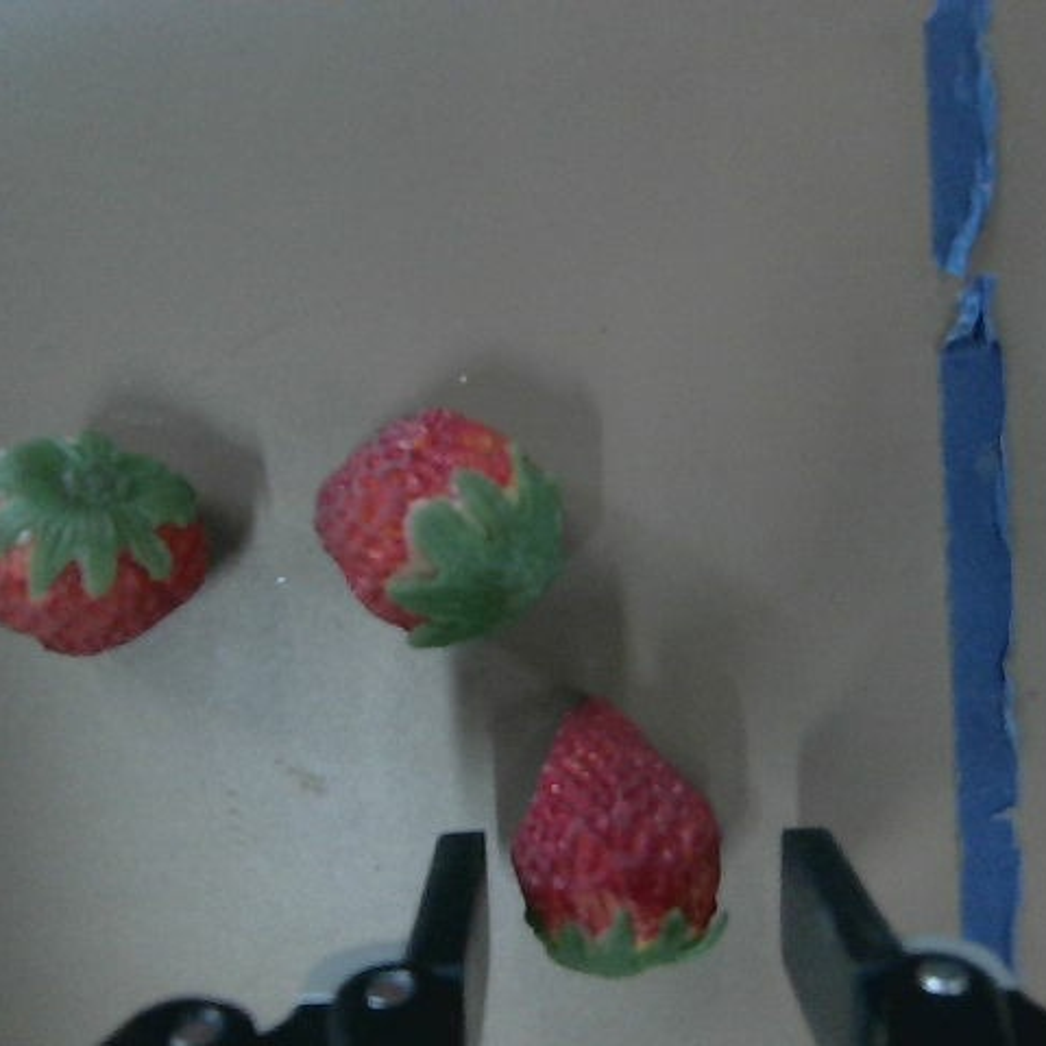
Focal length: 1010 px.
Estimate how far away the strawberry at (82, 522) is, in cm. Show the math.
Actual span ≈ 3.1 cm
Opposite edges: (71, 439), (101, 650)
Span in pixels = √((101 − 71)² + (650 − 439)²) = 213 px
Depth = focal length × actual span ÷ span in pixels = 1010 × 3.1 ÷ 213 = 14.7 cm
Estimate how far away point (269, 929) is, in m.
0.173
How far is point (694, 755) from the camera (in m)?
0.165
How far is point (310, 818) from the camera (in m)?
0.170
